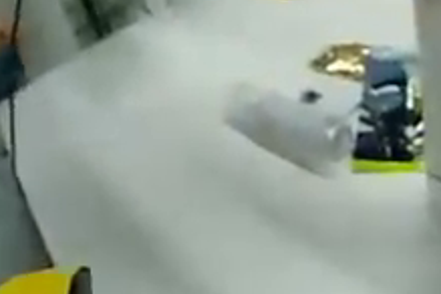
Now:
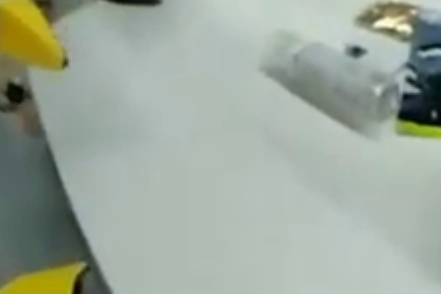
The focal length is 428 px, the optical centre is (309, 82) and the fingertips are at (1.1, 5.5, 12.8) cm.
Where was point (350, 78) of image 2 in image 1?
[305, 123]
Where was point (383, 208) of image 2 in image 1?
[343, 243]
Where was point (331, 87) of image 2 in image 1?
[287, 133]
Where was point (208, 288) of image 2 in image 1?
out of view
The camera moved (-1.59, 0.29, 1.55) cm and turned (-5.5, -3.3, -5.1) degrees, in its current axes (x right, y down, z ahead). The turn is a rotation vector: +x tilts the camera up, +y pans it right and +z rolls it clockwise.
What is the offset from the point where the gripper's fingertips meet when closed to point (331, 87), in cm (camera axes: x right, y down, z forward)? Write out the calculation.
Same point in image 1: (287, 133)
Lens distortion: small
Corrected for the turn = (287, 133) rotated by (5.5, 3.3, 5.1) degrees = (309, 91)
Parallax in x = 309 - 331 = -22 px
Pixels from centre = 309 - 309 = 0 px
Depth = (focal length * move right - pixels from centre * move ahead) / parallax = (428 * (-1.59) - 0 * 1.55) / (-22) = (-680.52 - 0) / (-22) = -680.52 / (-22) = 30.9 cm
Right of the camera = (x - centre x) * depth / focal length = (331 - 309) * 30.9 / 428 = 1.6 cm
Down from the camera = (y - centre y) * depth / focal length = (87 - 82) * 30.9 / 428 = 0.4 cm
From the fingertips = (right, down, depth) - fingertips = (1.6, 0.4, 30.9) - (1.1, 5.5, 12.8) = (0.5, -5.1, 18.1) cm
Would the fingertips close on that exact spot? no
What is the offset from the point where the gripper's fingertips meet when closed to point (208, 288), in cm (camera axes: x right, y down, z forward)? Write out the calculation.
Same point in image 1: out of view, so can't triangulate
Depth by eye ≈ 21.2 cm
Right of the camera ≈ -5.6 cm
Down from the camera ≈ 11.5 cm
From the fingertips = (right, down, depth) - fingertips = (-5.6, 11.5, 21.2) - (1.1, 5.5, 12.8) = (-6.7, 6.0, 8.4) cm
Would the fingertips close on that exact spot? no
